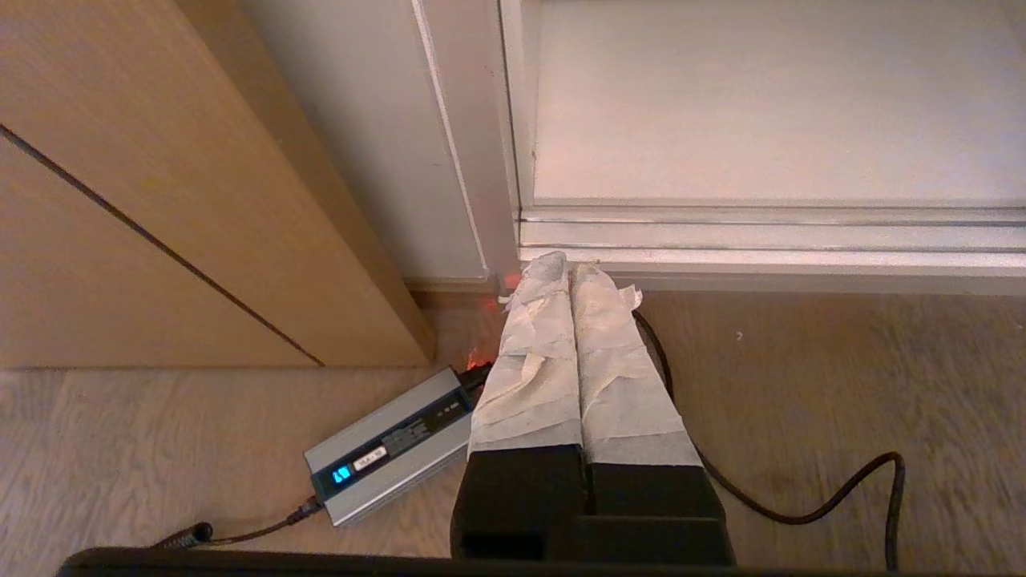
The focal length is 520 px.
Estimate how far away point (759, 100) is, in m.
0.769
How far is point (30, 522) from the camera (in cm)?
62.5
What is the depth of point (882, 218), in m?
0.685
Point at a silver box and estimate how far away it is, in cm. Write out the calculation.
Location: (393, 444)
Opposite edges: (381, 407), (423, 478)
Apparent size = √((423 − 381)² + (478 − 407)²) = 82 px
Real size ≈ 9.6 cm
Depth = focal length × real size / apparent size = 520 × 9.6 / 82 = 60.9 cm
